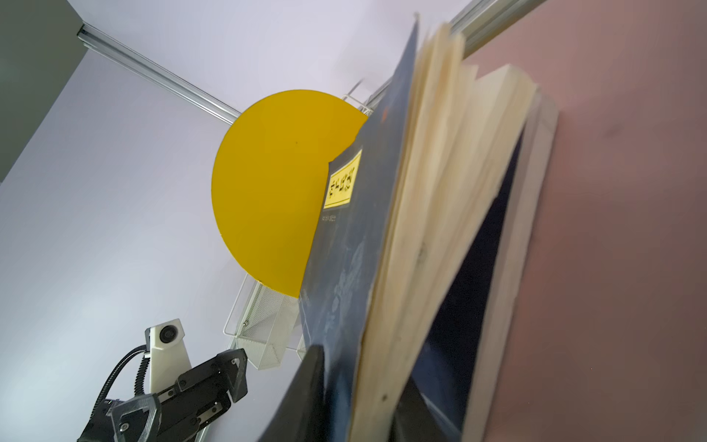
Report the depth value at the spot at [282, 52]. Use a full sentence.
Along the camera's viewing axis, the spot at [282, 52] is 14.8 inches out.

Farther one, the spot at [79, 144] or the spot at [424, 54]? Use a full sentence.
From the camera's viewpoint, the farther of the spot at [79, 144] and the spot at [424, 54] is the spot at [79, 144].

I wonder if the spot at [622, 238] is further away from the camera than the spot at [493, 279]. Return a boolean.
false

